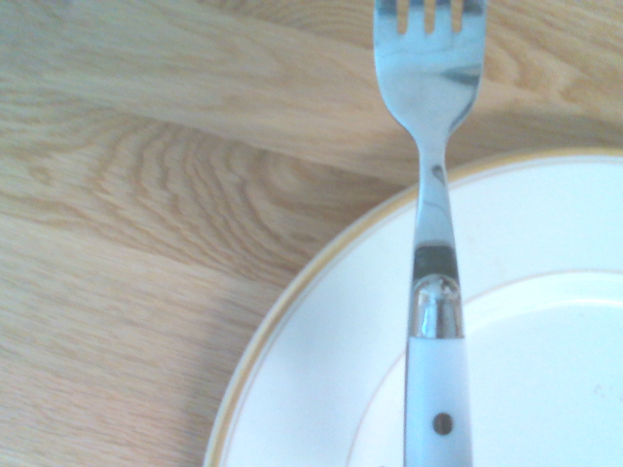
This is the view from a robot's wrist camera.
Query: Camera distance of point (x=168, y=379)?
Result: 8.3 inches
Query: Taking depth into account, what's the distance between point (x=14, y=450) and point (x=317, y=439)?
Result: 4.2 inches
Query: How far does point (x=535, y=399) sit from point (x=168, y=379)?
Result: 5.1 inches
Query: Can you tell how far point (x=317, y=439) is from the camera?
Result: 7.5 inches
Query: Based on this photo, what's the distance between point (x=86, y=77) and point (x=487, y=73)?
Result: 6.1 inches
